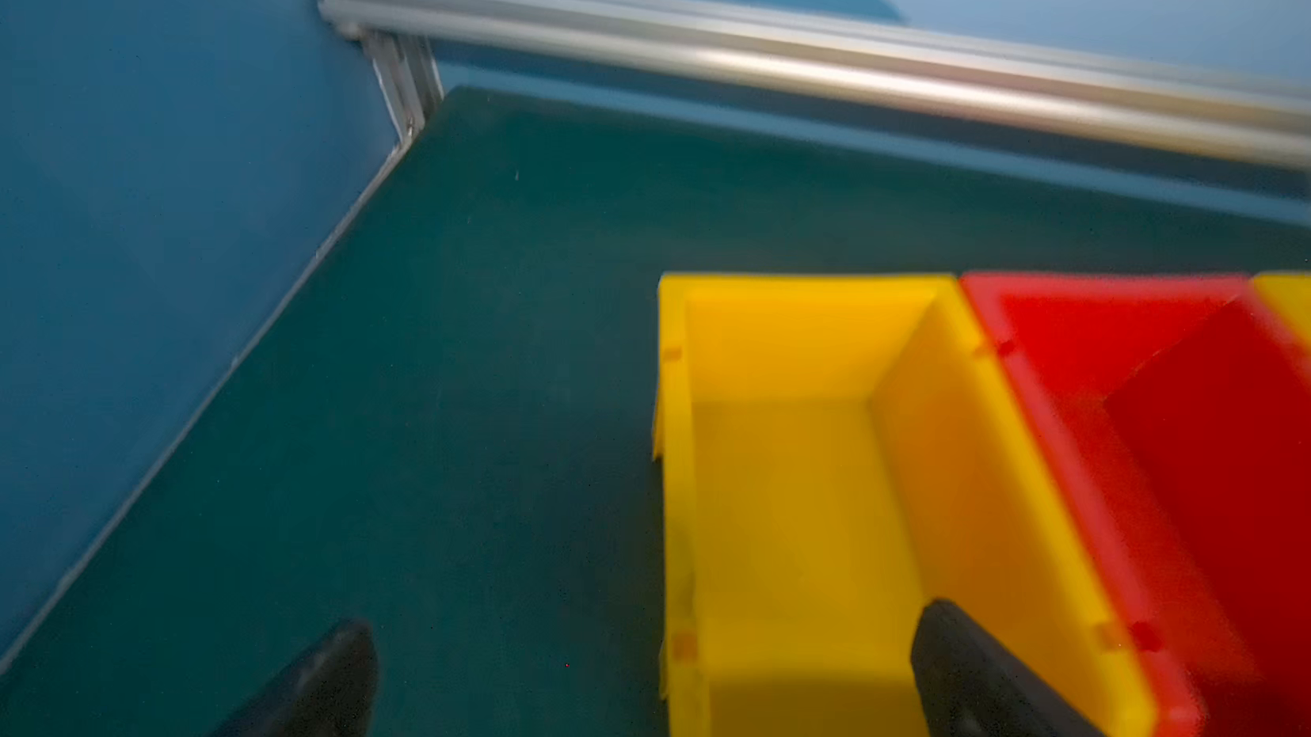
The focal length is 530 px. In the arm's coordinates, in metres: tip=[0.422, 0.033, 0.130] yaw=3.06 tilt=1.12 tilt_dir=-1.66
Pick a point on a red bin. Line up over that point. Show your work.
Red bin: pixel (1242, 466)
Spot straight below the gripper: (624, 691)
Error right in the picture ≈ 0.235 m
Error up in the picture ≈ 0.061 m
Picture right, in the arm's axes = (cos(yaw), sin(yaw)) = (cos(3.06), sin(3.06)) = (-0.997, 0.082)
Picture up, in the arm's axes = (-sin(yaw), cos(yaw)) = (-0.082, -0.997)
Move = error right × picture right + error up × picture up = 0.235 × (-0.997, 0.082) + 0.061 × (-0.082, -0.997) = (-0.239, -0.042) m
Goal = tip + move = (0.422, 0.033) + (-0.239, -0.042) = (0.183, -0.009) m
Length of the move = √((-0.239)² + (-0.042)²) = 0.243 m
Already lined up (within 0.02 m)? 0.243 ≥ 0.02, so no
